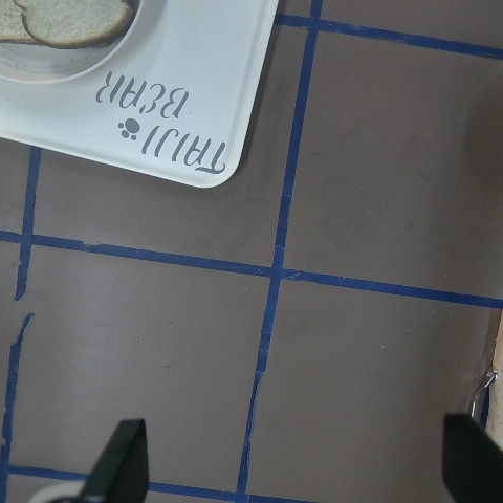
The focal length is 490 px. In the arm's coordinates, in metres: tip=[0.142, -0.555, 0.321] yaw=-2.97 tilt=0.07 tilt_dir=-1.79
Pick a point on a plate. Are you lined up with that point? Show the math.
Plate: pixel (24, 63)
Spot straight below the gripper: (260, 295)
Error right in the picture ≈ -0.216 m
Error up in the picture ≈ 0.226 m
Picture right, in the arm's axes = (cos(yaw), sin(yaw)) = (cos(-2.97), sin(-2.97)) = (-0.985, -0.171)
Picture up, in the arm's axes = (-sin(yaw), cos(yaw)) = (0.171, -0.985)
Move = error right * picture right + error up * picture up = -0.216 * (-0.985, -0.171) + 0.226 * (0.171, -0.985) = (0.251, -0.186) m
New position = tip + move = (0.142, -0.555) + (0.251, -0.186) = (0.393, -0.741) m
Distance to move = sqrt(0.251^2 + (-0.186)^2) = 0.312 m
Lined up (within 0.02 m)? 0.312 >= 0.02, so no
